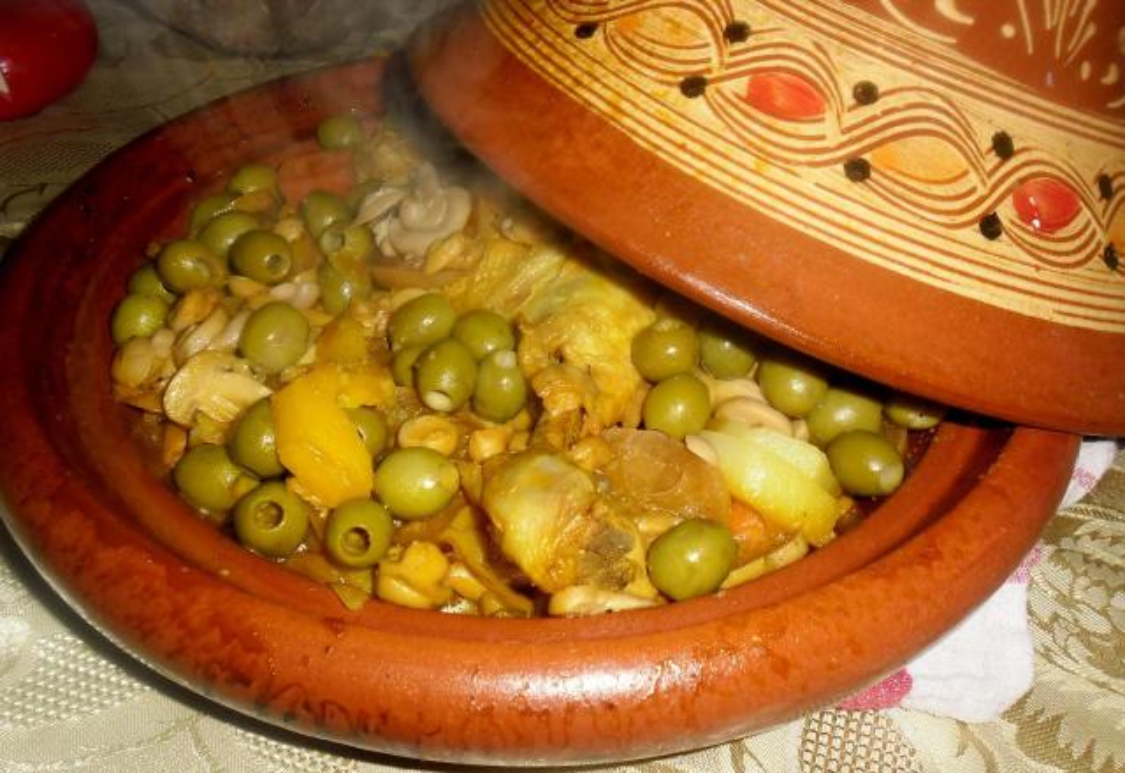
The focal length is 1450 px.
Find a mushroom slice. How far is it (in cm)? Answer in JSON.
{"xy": [211, 389], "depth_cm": 41.3}
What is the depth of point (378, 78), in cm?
51.4
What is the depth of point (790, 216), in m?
0.328
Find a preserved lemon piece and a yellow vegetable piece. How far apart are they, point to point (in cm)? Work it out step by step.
Preserved lemon piece: at (320, 440), depth ≈ 38.7 cm
Yellow vegetable piece: at (776, 487), depth ≈ 38.8 cm
Difference in the image plane ≈ 12.3 cm
Depth difference = 38.8 − 38.7 = 0.1 cm
Total distance = √(difference in the image plane² + depth difference²) = √(12.3² + 0.1²) = 12.3 cm
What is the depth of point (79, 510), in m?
0.342
